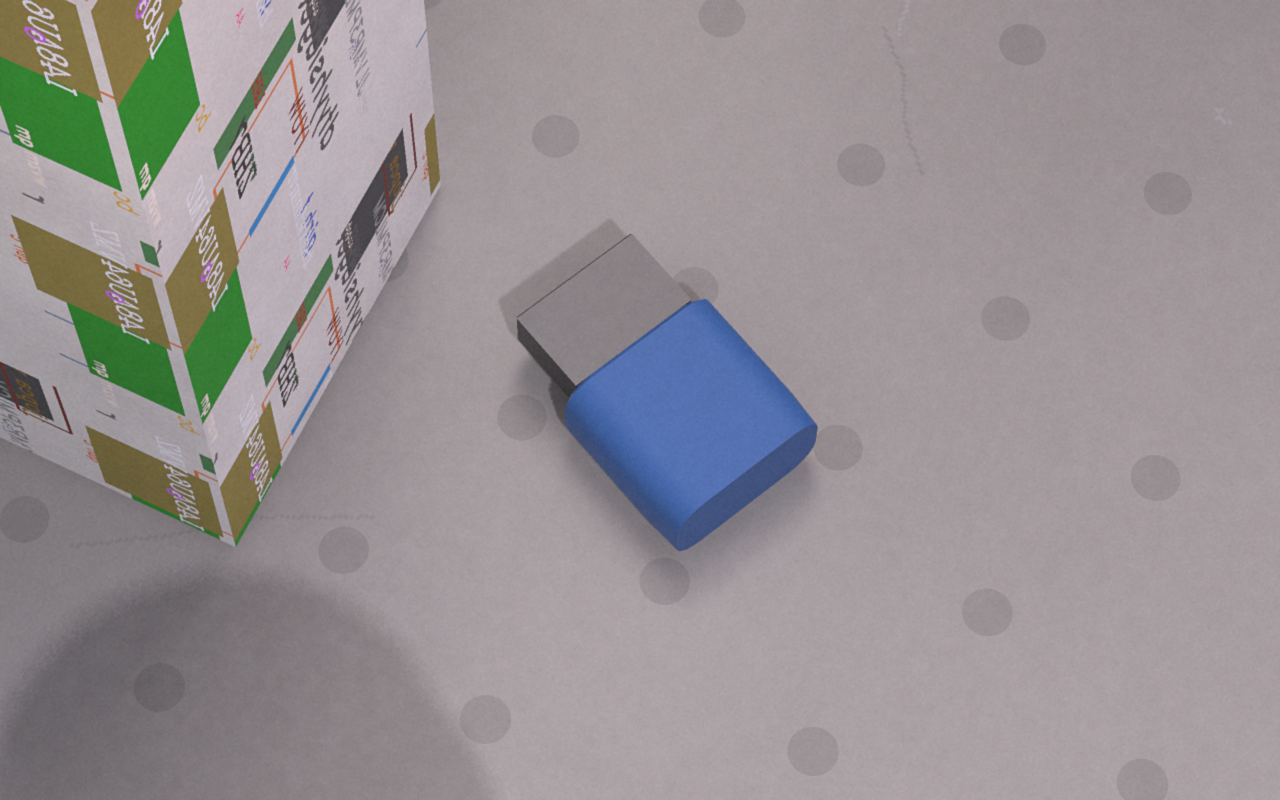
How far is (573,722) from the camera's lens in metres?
0.487

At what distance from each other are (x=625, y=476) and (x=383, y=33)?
7.5 centimetres

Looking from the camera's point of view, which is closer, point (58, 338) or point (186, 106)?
point (186, 106)

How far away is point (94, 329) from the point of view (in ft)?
1.445

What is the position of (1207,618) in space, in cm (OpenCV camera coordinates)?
(8.1, 3.1, 49.4)

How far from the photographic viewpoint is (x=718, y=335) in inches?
19.46

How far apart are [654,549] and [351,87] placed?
0.283ft

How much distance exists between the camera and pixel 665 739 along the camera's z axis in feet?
1.596

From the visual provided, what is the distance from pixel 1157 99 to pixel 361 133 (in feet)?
0.431

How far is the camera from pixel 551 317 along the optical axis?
1.628ft

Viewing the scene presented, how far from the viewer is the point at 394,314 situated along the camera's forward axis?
0.511 m

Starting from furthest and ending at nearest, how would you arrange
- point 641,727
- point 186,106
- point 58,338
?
point 641,727 > point 58,338 > point 186,106

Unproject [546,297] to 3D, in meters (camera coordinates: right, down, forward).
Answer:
(-0.013, -0.015, 0.498)

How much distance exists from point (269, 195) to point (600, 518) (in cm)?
8.5

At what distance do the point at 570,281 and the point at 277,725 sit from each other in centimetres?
7.6

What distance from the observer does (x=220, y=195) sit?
16.52 inches

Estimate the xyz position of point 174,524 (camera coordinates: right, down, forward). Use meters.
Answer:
(-0.067, 0.018, 0.498)

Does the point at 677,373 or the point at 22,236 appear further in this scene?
the point at 677,373

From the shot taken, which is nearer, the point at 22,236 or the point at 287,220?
the point at 22,236

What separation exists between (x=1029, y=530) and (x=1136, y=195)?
0.057 meters

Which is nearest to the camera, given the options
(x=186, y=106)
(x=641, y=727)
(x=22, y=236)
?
(x=186, y=106)

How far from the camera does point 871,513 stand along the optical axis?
1.641ft

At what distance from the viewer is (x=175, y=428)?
461 mm
